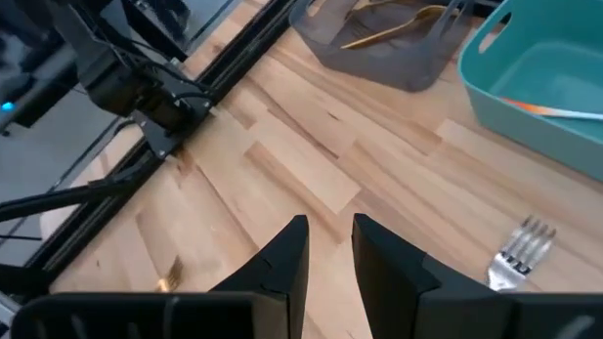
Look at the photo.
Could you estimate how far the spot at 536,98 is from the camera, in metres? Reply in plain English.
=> Roughly 0.306 m from the viewpoint.
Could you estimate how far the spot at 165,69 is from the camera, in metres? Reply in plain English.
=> Roughly 0.505 m from the viewpoint.
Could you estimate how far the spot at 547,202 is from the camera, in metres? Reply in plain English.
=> Roughly 0.269 m from the viewpoint.
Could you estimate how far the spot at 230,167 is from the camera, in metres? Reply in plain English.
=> Roughly 0.463 m from the viewpoint.
